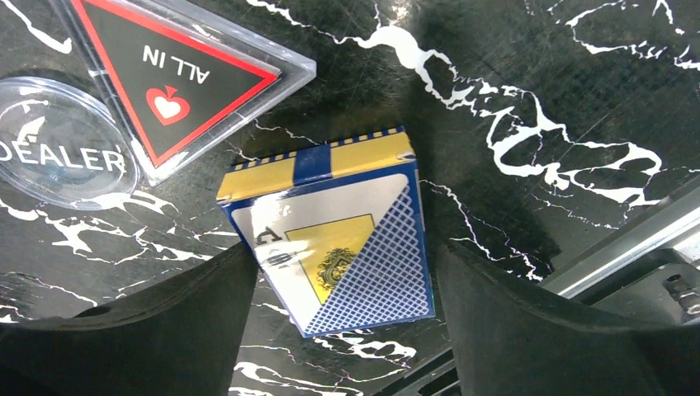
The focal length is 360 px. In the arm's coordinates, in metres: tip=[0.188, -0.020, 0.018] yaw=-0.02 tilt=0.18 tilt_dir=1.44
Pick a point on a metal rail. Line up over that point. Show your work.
Metal rail: at (627, 247)
Going straight down, the gripper lands at: (331, 243)
Offset right in the image ≈ 0.147 m
Offset up in the image ≈ -0.022 m
Image right, in the arm's axes = (cos(yaw), sin(yaw)) = (cos(-0.02), sin(-0.02)) = (1.000, -0.020)
Image up, in the arm's axes = (-sin(yaw), cos(yaw)) = (0.020, 1.000)
Move = offset right × image right + offset up × image up = 0.147 × (1.000, -0.020) + (-0.022) × (0.020, 1.000) = (0.147, -0.025) m
New position = tip + move = (0.188, -0.020) + (0.147, -0.025) = (0.335, -0.045) m
Length of the move = √(0.147² + (-0.025)²) = 0.149 m
Lined up before the move (within 0.02 m)? 0.149 ≥ 0.02, so no
